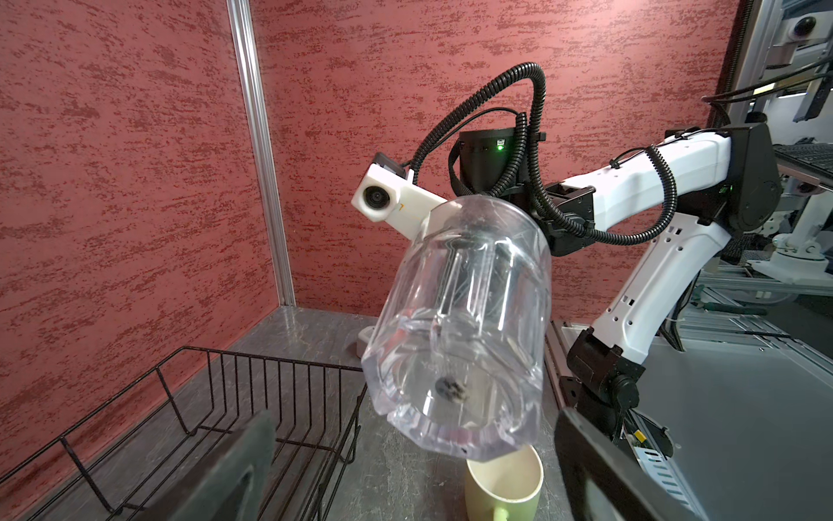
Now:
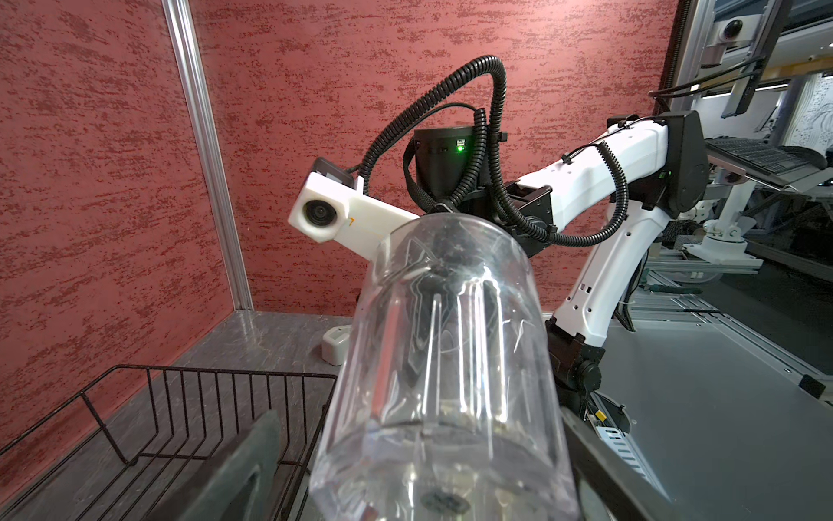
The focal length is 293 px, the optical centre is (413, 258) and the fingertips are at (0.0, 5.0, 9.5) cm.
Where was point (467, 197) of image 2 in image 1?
[505, 192]
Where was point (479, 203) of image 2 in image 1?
[518, 199]
